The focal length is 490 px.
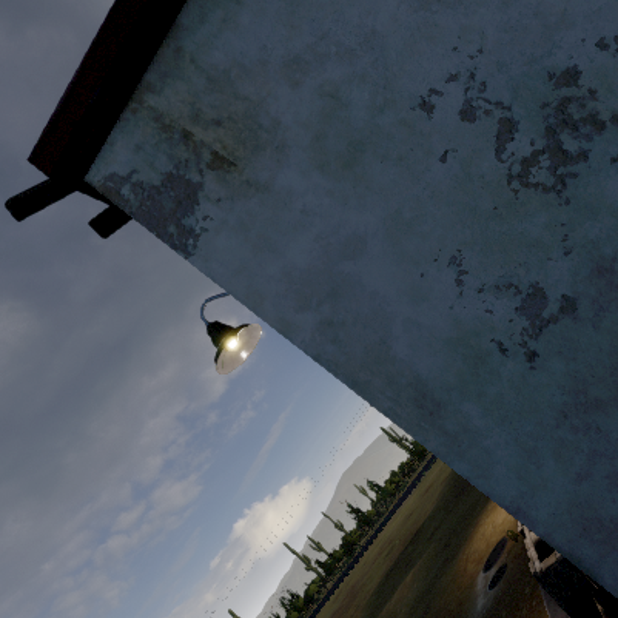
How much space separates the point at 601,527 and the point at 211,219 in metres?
2.14

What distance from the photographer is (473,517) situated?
10806 mm

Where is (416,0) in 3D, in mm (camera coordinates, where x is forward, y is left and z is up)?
(2231, -466, 1274)

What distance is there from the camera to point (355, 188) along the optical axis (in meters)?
2.23

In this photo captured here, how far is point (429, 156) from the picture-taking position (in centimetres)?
214

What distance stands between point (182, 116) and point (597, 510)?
8.29 ft

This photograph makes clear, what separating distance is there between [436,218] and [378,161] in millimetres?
361

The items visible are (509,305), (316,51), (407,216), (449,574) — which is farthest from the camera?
(449,574)

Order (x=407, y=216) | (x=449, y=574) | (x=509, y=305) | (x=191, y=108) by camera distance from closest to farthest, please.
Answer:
(x=509, y=305), (x=407, y=216), (x=191, y=108), (x=449, y=574)

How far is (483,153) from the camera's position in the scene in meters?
2.07

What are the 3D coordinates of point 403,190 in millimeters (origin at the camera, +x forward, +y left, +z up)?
(2156, -409, 492)

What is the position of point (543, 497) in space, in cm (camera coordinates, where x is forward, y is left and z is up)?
(182, -94, -75)

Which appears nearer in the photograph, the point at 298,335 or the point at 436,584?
the point at 298,335

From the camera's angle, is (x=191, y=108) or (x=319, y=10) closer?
(x=319, y=10)

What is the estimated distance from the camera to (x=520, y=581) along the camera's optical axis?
535 centimetres

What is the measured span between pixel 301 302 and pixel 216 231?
0.54 metres

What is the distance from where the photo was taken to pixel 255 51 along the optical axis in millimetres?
2456

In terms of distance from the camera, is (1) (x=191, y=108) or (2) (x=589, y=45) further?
(1) (x=191, y=108)

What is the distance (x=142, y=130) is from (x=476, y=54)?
1579 millimetres

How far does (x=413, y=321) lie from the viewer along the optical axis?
2075 millimetres

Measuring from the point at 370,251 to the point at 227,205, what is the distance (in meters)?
0.73

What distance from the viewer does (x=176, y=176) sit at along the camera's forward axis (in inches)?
99.4

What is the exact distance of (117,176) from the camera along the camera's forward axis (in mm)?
2635
